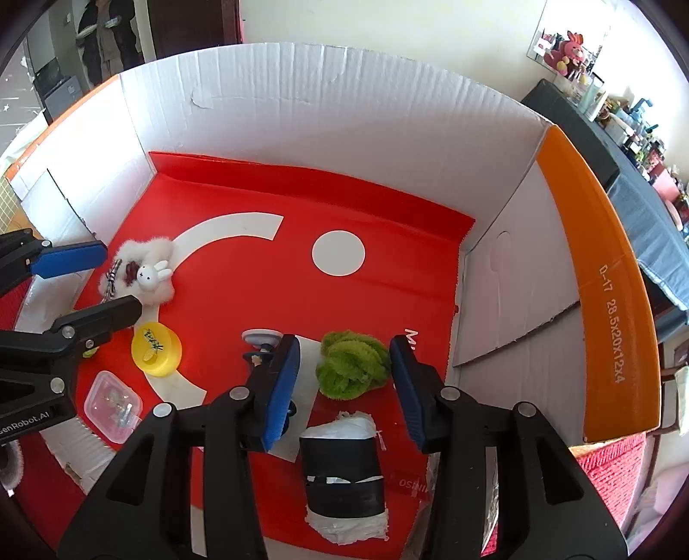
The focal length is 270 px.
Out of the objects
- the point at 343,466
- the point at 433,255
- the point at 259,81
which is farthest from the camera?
the point at 433,255

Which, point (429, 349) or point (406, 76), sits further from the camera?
point (429, 349)

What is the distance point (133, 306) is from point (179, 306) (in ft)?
0.11

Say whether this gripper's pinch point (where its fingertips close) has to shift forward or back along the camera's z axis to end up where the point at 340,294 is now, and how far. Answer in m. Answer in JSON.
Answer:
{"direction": "forward", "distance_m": 0.021}

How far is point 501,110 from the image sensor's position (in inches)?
3.51

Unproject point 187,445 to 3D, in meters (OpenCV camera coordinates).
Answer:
(-0.050, 0.055, 0.062)

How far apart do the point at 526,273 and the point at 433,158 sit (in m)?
0.08

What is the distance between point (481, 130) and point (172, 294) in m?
0.19

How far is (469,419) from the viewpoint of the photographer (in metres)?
0.06

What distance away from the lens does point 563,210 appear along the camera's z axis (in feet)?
0.24

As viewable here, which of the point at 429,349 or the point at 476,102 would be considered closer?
the point at 476,102

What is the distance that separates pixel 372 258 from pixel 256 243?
7.3 centimetres

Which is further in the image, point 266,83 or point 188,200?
point 188,200

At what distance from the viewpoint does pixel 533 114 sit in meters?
0.08

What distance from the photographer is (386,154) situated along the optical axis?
13.5 cm

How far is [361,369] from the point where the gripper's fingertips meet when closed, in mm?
27

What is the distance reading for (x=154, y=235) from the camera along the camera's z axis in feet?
0.52

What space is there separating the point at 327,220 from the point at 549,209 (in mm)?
130

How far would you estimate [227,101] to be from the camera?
0.12m

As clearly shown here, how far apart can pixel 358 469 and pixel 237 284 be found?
0.12 meters

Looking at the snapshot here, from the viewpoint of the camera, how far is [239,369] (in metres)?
0.12

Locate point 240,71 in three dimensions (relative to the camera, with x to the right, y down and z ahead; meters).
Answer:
(-0.057, -0.113, 0.108)

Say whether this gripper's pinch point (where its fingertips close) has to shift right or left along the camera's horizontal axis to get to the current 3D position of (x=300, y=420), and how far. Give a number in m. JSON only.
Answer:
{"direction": "left", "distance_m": 0.021}

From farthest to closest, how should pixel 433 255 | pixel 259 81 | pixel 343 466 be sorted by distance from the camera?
pixel 433 255 → pixel 259 81 → pixel 343 466

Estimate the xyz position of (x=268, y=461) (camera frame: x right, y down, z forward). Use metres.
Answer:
(-0.036, 0.090, 0.101)

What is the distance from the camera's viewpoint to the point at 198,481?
0.09 m

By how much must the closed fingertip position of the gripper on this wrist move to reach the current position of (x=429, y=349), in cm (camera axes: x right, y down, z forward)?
(4.7, 0.5, 0.8)
